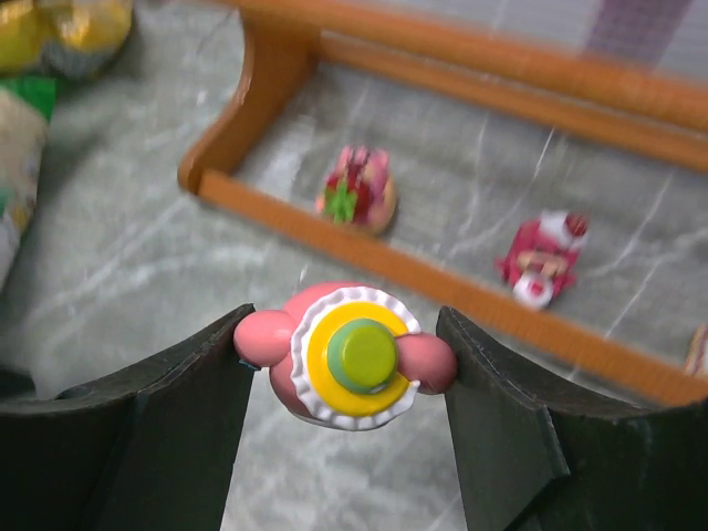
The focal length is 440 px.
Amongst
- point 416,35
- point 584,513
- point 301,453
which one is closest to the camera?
point 584,513

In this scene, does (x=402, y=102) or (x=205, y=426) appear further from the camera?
(x=402, y=102)

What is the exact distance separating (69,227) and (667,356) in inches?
17.32

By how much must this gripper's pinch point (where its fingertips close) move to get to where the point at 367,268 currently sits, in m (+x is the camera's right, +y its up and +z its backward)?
(0.009, 0.015, -0.134)

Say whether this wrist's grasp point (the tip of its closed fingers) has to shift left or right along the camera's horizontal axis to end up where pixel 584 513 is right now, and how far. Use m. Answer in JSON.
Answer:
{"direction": "right", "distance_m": 0.035}

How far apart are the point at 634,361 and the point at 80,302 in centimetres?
36.6

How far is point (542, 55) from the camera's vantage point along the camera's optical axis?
0.159 m

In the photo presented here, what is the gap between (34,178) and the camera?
354mm

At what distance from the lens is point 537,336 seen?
0.823 feet

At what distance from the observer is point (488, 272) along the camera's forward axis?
0.966 ft

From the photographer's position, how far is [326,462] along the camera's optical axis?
0.251m

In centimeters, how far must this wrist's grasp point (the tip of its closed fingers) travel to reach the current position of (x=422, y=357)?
4.9

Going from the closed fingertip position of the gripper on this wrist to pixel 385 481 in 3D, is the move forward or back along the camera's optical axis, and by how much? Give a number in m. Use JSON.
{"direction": "forward", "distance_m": 0.094}

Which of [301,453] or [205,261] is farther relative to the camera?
[205,261]

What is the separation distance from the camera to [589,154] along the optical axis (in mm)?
330

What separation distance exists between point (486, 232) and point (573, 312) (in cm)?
7.8

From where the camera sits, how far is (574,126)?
33.6cm

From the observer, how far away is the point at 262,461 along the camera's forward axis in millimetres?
255

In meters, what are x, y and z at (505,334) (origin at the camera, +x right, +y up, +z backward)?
(0.090, -0.045, -0.274)

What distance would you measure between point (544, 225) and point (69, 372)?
0.319 m

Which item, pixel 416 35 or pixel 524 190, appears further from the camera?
pixel 524 190

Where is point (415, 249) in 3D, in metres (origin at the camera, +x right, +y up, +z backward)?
(0.037, 0.010, -0.308)

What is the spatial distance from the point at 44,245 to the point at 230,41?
26.0cm

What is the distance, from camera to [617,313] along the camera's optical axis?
274mm

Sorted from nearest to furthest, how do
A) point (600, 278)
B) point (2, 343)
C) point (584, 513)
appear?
point (584, 513)
point (600, 278)
point (2, 343)

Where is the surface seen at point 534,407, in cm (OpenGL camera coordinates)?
(2.6, -2.2, -6.6)

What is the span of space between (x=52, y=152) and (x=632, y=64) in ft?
1.605
